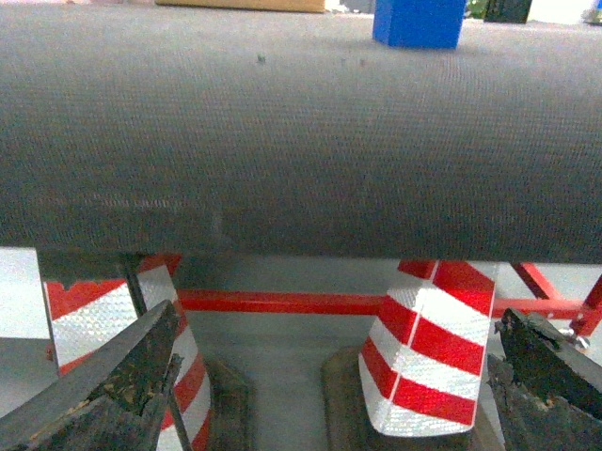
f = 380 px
Ranking the spot at pixel (x=572, y=338) and the dark grey table @ (x=283, y=140) by depth, the farther comes out as the spot at pixel (x=572, y=338).
Of the pair the spot at pixel (x=483, y=181) and the spot at pixel (x=249, y=392), the one farther out is the spot at pixel (x=249, y=392).
In this image, the depth of the spot at pixel (x=437, y=116) is roughly 14.7 cm.
Of the spot at pixel (x=443, y=77) and the spot at pixel (x=395, y=412), the one in front from the camera's view is the spot at pixel (x=443, y=77).
The depth of the spot at pixel (x=528, y=206) is 14.5 cm.
